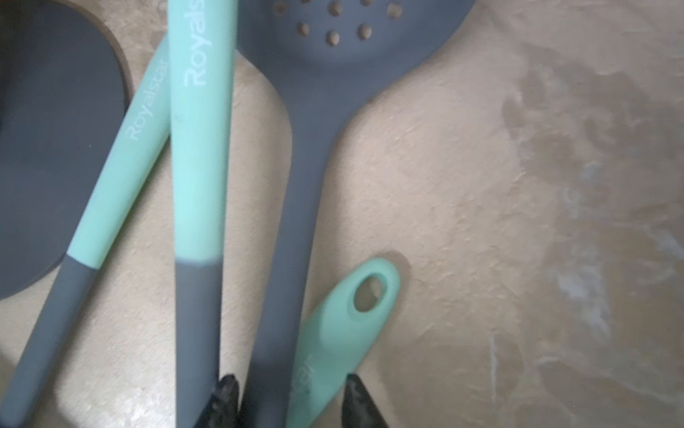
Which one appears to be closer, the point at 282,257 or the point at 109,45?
the point at 282,257

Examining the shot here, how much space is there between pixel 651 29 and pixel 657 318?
3.96 inches

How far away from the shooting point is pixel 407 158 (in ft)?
0.438

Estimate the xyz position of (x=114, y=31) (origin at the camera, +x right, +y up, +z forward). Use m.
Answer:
(-0.108, 0.080, 0.142)

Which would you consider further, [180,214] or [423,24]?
[423,24]

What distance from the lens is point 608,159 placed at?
0.445 ft

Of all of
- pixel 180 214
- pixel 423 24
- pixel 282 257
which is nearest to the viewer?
pixel 180 214

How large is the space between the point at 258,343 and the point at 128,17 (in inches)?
6.00

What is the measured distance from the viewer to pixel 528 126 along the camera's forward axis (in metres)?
0.137

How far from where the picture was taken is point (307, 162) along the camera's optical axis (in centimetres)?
11.5

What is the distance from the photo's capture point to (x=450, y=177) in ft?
0.435

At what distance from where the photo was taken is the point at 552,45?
0.144m

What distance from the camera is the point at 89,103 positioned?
0.131 m

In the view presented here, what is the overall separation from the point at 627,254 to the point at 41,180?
225 mm

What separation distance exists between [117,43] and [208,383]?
5.75 inches

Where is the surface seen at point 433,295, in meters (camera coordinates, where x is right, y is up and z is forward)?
(0.031, -0.027, 0.124)

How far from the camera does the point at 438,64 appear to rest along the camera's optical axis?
141mm

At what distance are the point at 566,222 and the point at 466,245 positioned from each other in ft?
0.116

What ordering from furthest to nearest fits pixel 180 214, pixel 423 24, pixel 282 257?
pixel 423 24, pixel 282 257, pixel 180 214

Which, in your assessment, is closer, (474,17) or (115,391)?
(115,391)

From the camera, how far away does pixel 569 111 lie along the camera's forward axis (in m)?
0.139

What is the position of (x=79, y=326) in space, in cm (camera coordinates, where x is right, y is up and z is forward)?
(-10.4, -4.1, 11.7)
